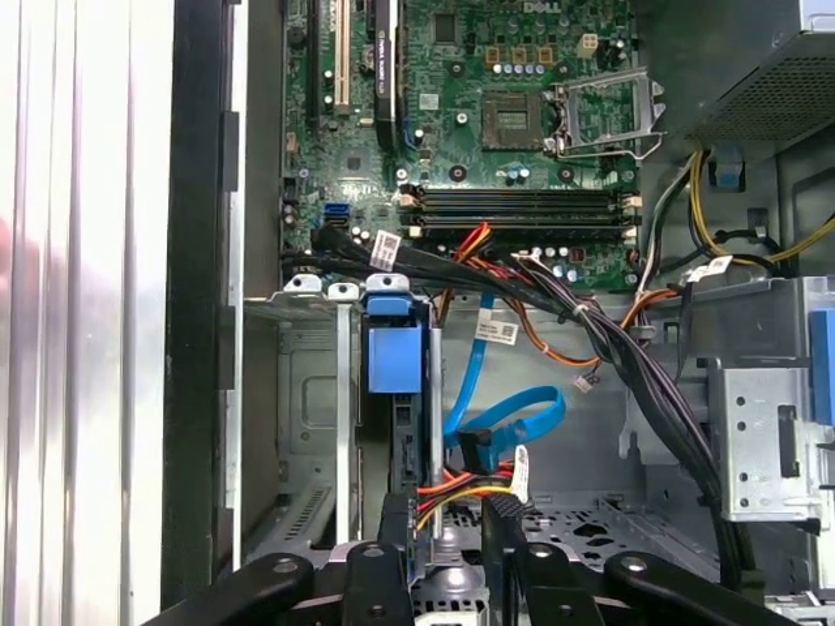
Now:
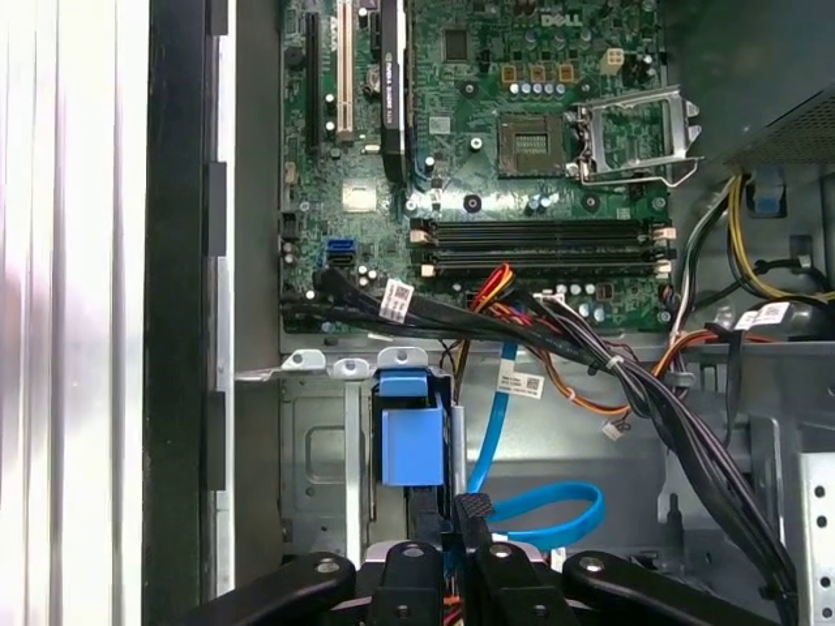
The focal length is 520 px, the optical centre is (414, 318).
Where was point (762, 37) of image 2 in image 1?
[714, 21]
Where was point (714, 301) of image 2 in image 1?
[678, 267]
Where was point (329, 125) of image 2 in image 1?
[327, 99]
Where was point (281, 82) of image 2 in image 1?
[283, 59]
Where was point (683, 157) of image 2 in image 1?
[648, 132]
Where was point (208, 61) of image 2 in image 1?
[224, 25]
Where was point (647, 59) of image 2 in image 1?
[619, 44]
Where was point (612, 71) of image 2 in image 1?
[587, 54]
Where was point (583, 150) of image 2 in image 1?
[560, 126]
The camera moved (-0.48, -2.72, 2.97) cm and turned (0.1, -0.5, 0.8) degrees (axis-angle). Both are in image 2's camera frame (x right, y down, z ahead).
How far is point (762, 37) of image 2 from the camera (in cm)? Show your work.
In image 1: (714, 21)
Lens distortion: small
Without the rotation = (714, 21) rotated by (-0.1, 0.5, -0.8) degrees = (716, 16)
Disparity in x = 716 - 762 = -46 px
Pixels from centre = 716 - 414 = 302 px
Depth = (focal length · move right - pixels from centre · move ahead) / disparity = (520 · (-0.48) - 302 · 2.97) / (-46) = (-249.6 - 896.94) / (-46) = -1146.54 / (-46) = 24.9 cm
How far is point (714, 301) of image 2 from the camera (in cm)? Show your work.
In image 1: (678, 267)
Lens distortion: small
Without the rotation = (678, 267) rotated by (-0.1, 0.5, -0.8) degrees = (683, 264)
Disparity in y = 264 - 301 = -37 px
Pixels from centre = 264 - 318 = -54 px
Depth = (focal length · move down - pixels from centre · move ahead) / disparity = (520 · (-2.72) - (-54) · 2.97) / (-37) = (-1414.4 - (-160.38)) / (-37) = -1254.02 / (-37) = 33.9 cm
